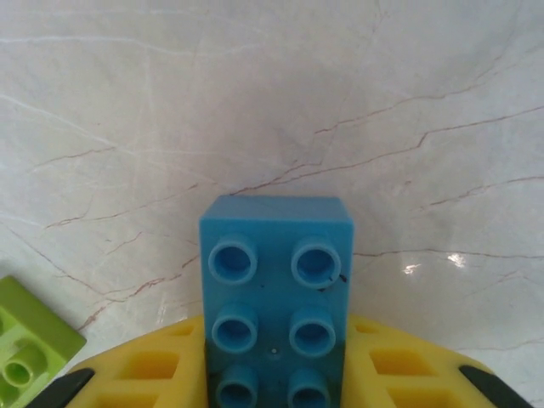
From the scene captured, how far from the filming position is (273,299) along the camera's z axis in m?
0.071

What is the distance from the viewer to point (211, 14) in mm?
76

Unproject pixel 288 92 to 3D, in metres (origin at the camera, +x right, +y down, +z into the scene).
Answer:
(0.005, -0.027, 0.078)

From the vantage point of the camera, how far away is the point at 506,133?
0.076 metres

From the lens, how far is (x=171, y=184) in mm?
87

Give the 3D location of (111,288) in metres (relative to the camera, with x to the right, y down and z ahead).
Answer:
(-0.046, 0.024, 0.098)

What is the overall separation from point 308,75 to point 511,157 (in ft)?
0.168

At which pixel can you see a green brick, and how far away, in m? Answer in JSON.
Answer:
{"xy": [25, 357], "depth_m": 0.094}

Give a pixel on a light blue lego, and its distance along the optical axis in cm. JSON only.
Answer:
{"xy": [276, 280], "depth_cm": 7.0}

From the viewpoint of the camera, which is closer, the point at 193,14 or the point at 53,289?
the point at 193,14

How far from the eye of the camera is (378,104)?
7.7 cm

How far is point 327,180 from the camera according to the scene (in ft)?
0.272

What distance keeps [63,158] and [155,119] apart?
2.9 centimetres

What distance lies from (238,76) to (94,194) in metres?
0.050

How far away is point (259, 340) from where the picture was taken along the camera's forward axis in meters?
0.074

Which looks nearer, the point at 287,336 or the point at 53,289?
the point at 287,336

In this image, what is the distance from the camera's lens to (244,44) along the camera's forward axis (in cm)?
7.7

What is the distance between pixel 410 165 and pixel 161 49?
6.6 centimetres
